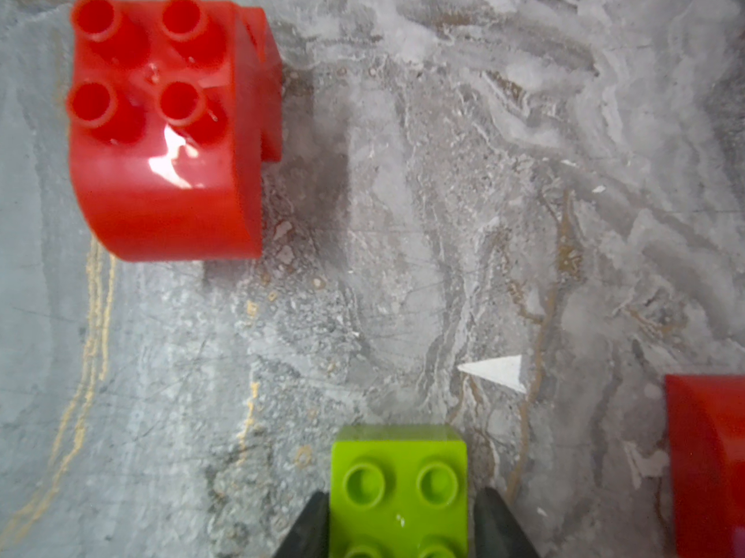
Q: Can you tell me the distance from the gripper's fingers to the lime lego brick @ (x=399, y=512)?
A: about 0.8 centimeters
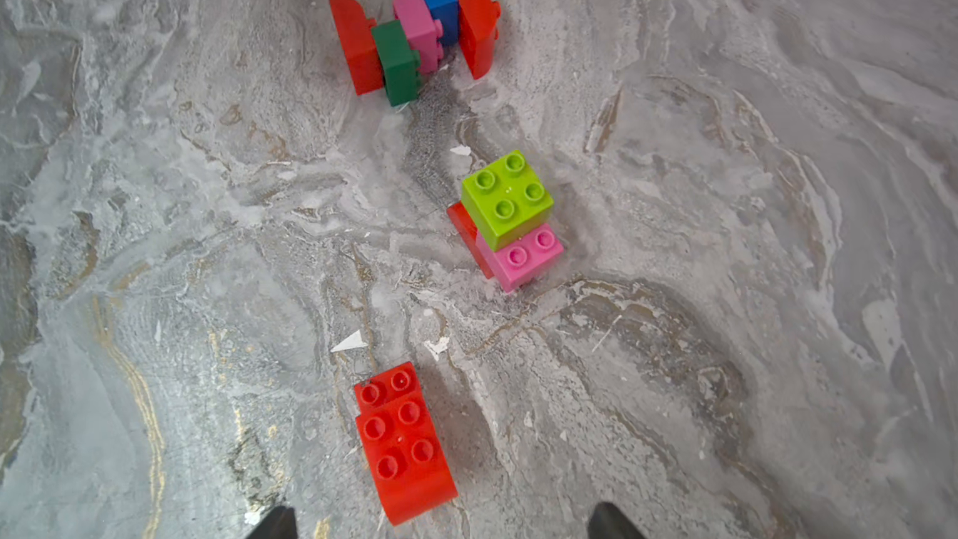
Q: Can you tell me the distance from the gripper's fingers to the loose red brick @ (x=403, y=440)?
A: about 9.4 centimeters
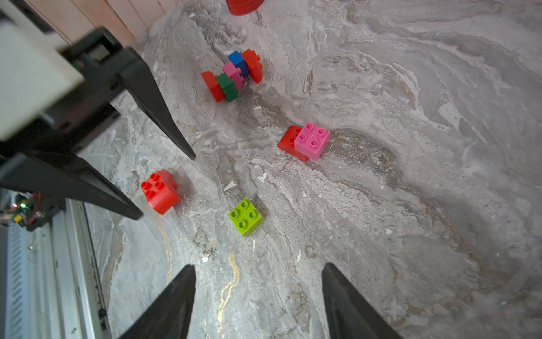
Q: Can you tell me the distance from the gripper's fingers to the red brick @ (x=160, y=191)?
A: about 21.3 centimeters
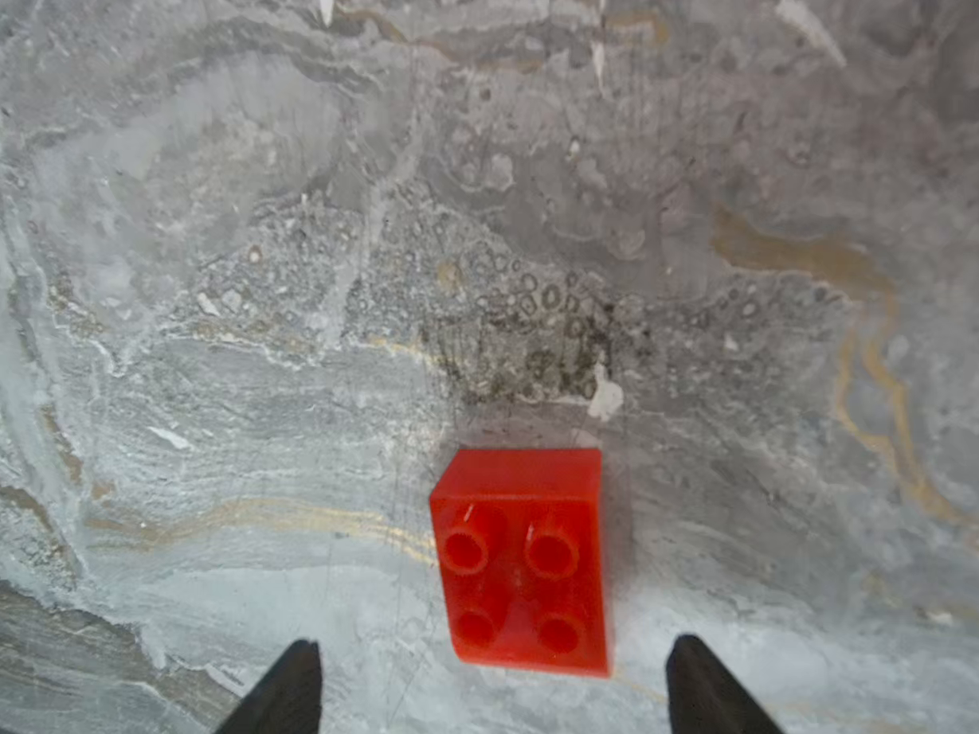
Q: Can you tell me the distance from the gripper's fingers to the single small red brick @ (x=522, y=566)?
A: about 1.7 centimeters
